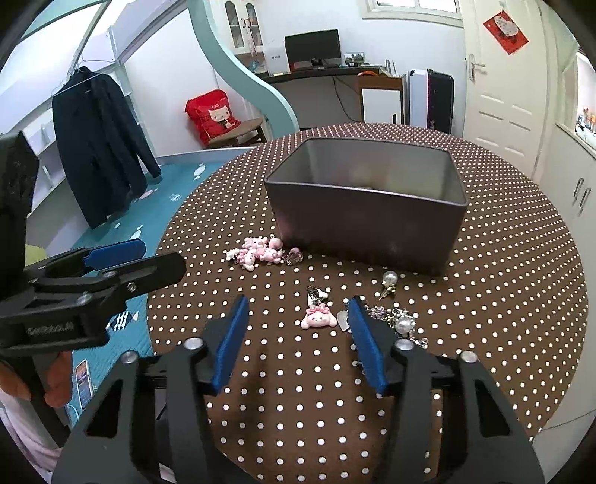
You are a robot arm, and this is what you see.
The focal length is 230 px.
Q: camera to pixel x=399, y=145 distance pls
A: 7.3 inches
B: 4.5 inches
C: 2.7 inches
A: A: 7.3 inches
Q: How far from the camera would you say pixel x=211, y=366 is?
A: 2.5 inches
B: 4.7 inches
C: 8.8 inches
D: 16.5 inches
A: A: 2.5 inches
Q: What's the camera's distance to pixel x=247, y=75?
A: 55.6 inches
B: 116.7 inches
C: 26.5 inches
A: C: 26.5 inches
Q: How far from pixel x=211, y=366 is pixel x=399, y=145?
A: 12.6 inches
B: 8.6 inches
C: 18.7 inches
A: B: 8.6 inches
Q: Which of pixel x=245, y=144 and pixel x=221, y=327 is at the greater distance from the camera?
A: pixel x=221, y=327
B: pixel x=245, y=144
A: B: pixel x=245, y=144
